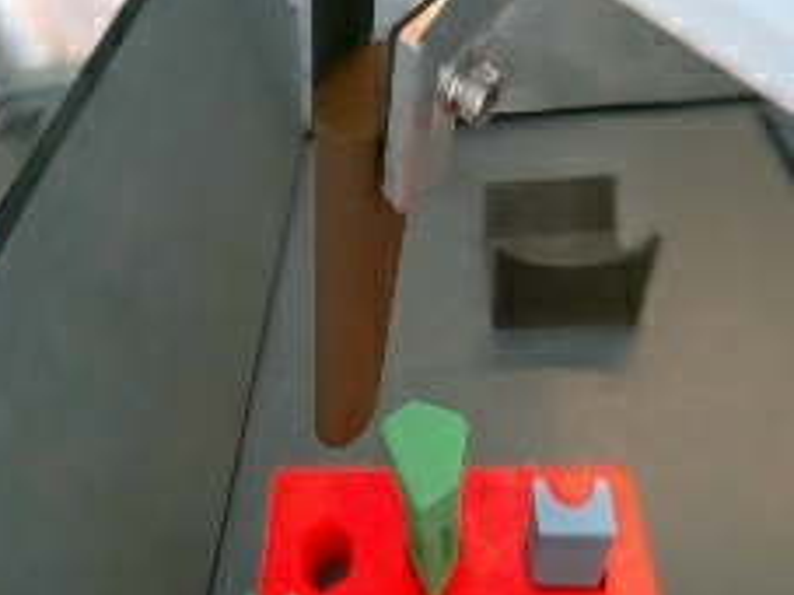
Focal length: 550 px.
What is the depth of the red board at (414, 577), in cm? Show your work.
True size ≈ 22.8 cm
Endpoints: (264, 577), (652, 577)
Size in pixels = 652 - 264 = 388 px
Depth = focal length * true size / size in pixels = 550 * 22.8 / 388 = 32.3 cm
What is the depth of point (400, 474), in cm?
25.7
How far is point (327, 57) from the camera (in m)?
0.141
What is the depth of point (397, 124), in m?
0.119
